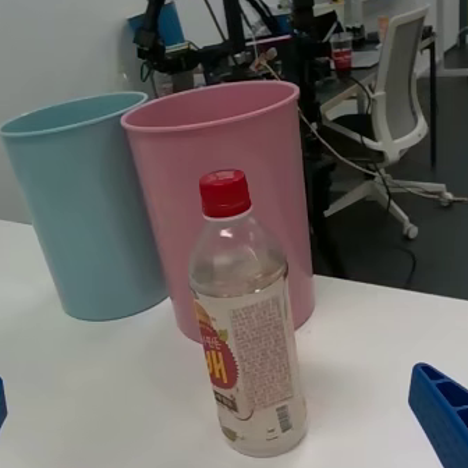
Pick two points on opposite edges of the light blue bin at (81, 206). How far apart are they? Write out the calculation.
Actual size ≈ 26.5 cm
Opposite edges: (71, 102), (112, 319)
Size in the image = √((112 - 71)² + (319 - 102)²) = 221 px
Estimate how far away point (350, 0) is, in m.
3.064
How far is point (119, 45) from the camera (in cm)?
211.8
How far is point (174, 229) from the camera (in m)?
0.481
